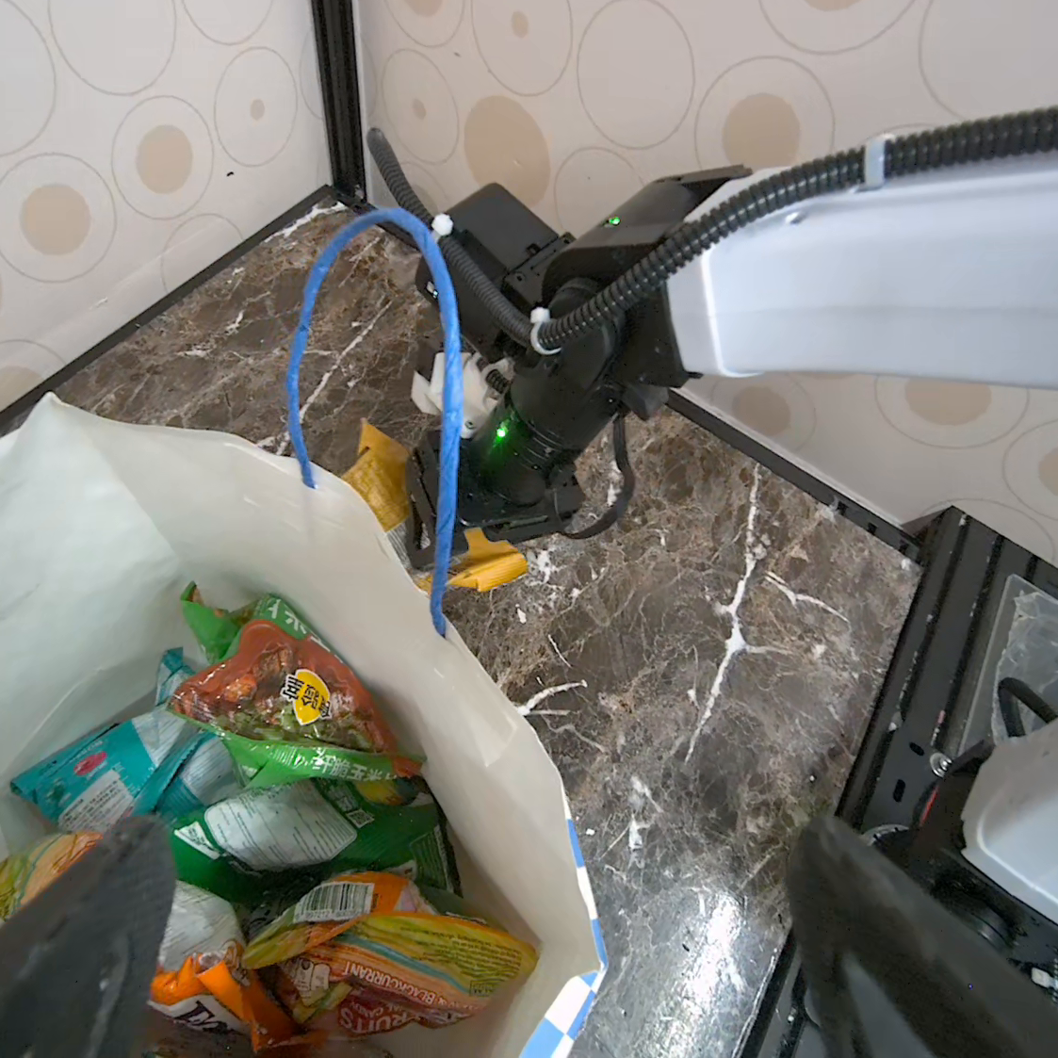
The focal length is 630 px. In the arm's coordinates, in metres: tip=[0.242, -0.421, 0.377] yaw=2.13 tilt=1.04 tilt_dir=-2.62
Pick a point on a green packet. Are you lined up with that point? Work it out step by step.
Green packet: at (265, 843)
Spot straight below the gripper: (441, 910)
Offset right in the image ≈ -0.091 m
Offset up in the image ≈ 0.028 m
Image right, in the arm's axes = (cos(yaw), sin(yaw)) = (cos(2.13), sin(2.13)) = (-0.531, 0.848)
Image up, in the arm's axes = (-sin(yaw), cos(yaw)) = (-0.848, -0.531)
Move = offset right × image right + offset up × image up = -0.091 × (-0.531, 0.848) + 0.028 × (-0.848, -0.531) = (0.025, -0.092) m
Target = tip + move = (0.242, -0.421) + (0.025, -0.092) = (0.267, -0.513) m
Distance to move = √(0.025² + (-0.092)²) = 0.095 m
Lined up (within 0.02 m)? 0.095 ≥ 0.02, so no
